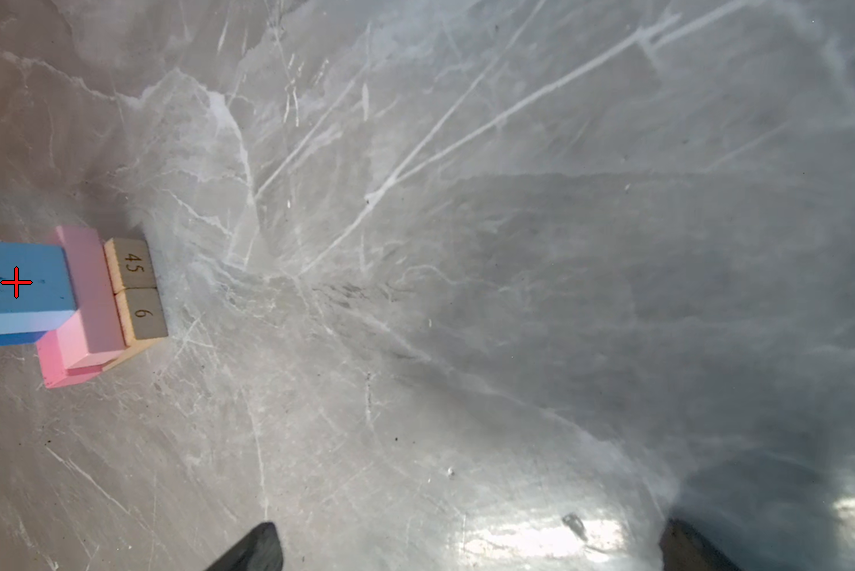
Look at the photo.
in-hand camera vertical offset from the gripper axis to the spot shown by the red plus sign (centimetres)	3 up
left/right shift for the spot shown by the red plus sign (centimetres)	19 to the left
